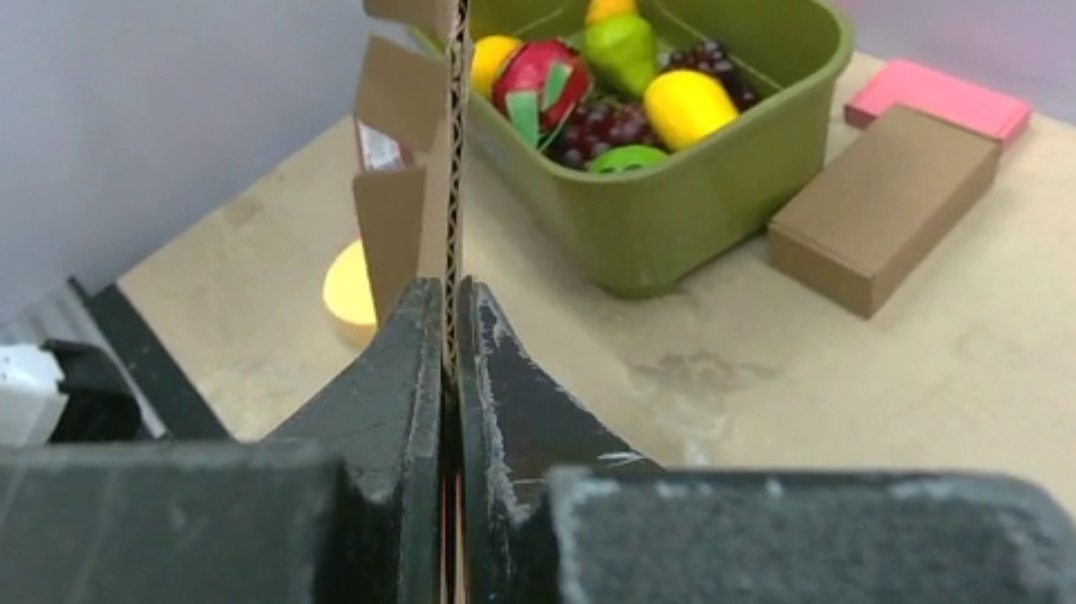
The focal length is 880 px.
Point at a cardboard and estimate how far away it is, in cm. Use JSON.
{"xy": [902, 184], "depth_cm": 69.5}
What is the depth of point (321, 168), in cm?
98.0
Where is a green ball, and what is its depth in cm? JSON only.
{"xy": [638, 159], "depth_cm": 67.3}
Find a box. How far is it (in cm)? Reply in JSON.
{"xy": [913, 83], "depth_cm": 81.1}
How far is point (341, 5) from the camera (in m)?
1.001
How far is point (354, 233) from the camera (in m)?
0.890
